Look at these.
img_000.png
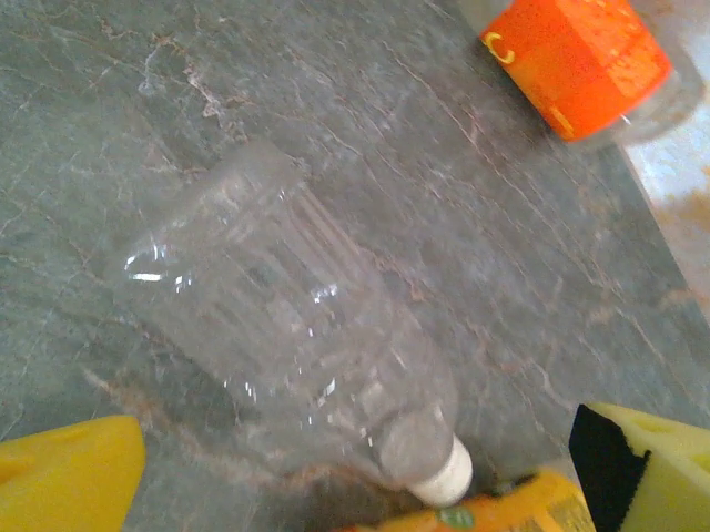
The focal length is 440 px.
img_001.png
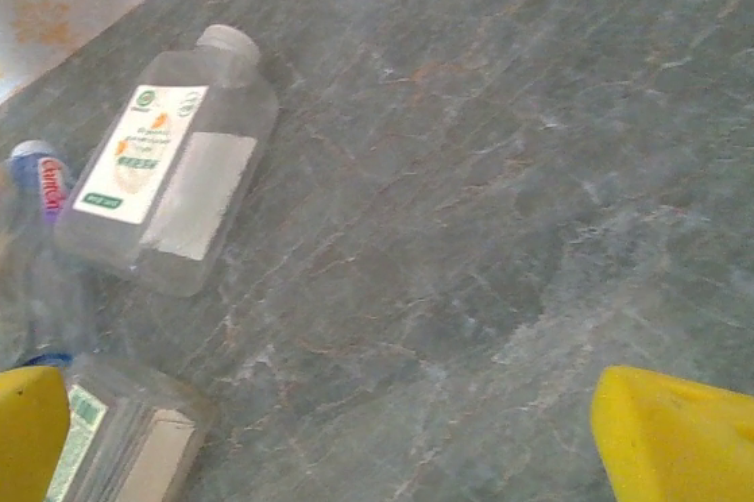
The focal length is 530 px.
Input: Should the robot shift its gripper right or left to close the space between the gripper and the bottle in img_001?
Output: Left
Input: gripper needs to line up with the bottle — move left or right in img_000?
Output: Left
